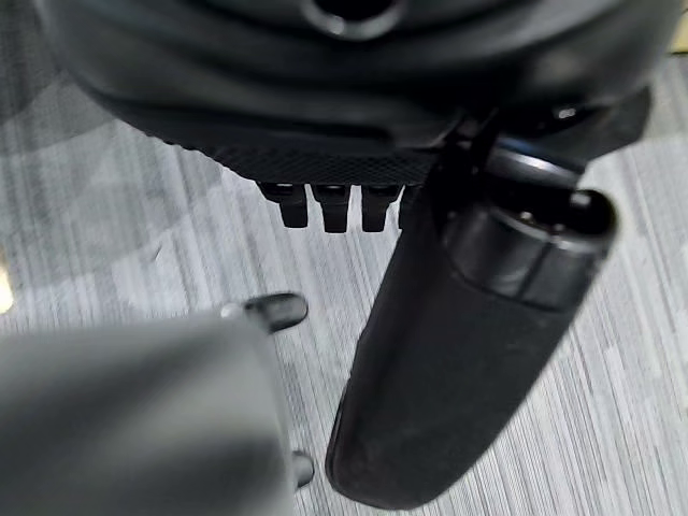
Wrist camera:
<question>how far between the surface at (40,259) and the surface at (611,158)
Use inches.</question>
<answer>Roughly 47.3 inches</answer>
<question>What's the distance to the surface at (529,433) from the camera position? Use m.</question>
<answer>Roughly 0.680 metres</answer>
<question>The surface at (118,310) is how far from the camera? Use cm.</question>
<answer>Roughly 57.1 centimetres</answer>
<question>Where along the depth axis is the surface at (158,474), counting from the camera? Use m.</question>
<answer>Roughly 0.124 metres</answer>
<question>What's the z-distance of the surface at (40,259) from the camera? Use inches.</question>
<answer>Roughly 21.9 inches</answer>
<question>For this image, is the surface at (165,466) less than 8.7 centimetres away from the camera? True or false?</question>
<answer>False</answer>
